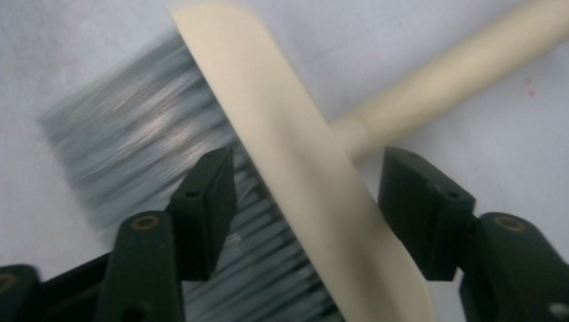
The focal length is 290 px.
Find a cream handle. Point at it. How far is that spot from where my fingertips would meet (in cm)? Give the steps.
Where the fingertips would meet: at (307, 177), depth ≈ 11.2 cm
Cream handle: at (530, 30), depth ≈ 12.8 cm
Forward = object depth - fingertip depth = 12.8 - 11.2 = 1.6 cm
Right of the fingertips ≈ 10.0 cm
Down from the fingertips ≈ -6.4 cm
Straight-line distance = √(forward² + right² + down²) = √(1.6² + 10.0² + (-6.4)²) = 12.0 cm
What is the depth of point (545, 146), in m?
0.140
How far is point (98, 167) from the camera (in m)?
0.126
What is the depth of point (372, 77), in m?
0.141
